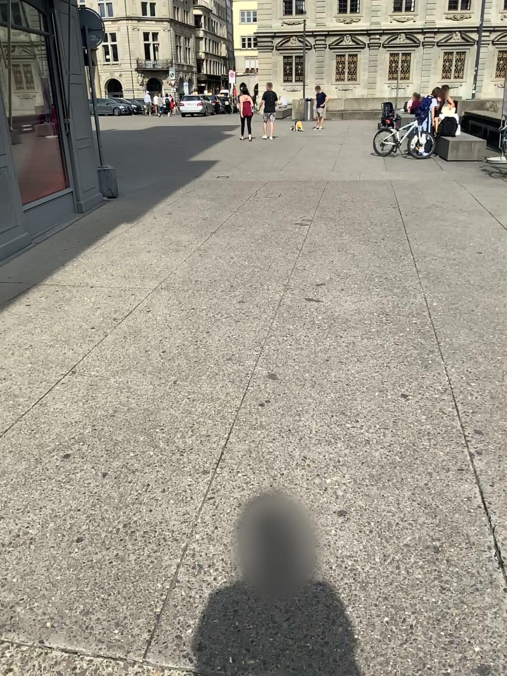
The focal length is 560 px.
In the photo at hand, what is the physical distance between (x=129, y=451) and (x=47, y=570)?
738 millimetres

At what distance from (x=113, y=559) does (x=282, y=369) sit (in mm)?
1670

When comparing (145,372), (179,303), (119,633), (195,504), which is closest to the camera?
(119,633)

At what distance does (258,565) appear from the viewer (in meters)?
2.02

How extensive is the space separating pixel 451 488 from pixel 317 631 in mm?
923

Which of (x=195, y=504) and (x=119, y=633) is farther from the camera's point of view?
(x=195, y=504)

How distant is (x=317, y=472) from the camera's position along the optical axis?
252 cm

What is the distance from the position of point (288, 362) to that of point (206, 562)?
5.56ft

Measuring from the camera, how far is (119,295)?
4.77 meters

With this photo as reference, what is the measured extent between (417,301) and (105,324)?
2461 mm

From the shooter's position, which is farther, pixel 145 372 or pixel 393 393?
pixel 145 372

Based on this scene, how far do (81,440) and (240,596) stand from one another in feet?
4.14

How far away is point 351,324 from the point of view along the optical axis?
4.08 m

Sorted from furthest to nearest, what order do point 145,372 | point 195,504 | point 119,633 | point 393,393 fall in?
point 145,372 > point 393,393 > point 195,504 > point 119,633

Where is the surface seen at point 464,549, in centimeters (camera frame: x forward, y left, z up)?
(207, -78, -80)

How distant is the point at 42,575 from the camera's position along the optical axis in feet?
6.57

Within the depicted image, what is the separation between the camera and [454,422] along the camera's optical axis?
2.85 m

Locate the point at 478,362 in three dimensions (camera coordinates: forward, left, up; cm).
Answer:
(352, -141, -19)

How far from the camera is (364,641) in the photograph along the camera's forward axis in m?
1.74

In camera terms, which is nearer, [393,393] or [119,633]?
[119,633]

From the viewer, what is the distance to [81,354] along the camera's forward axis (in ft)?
12.4

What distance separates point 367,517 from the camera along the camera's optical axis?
224cm

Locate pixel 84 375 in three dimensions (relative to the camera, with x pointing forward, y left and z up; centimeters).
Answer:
(348, 104, -27)
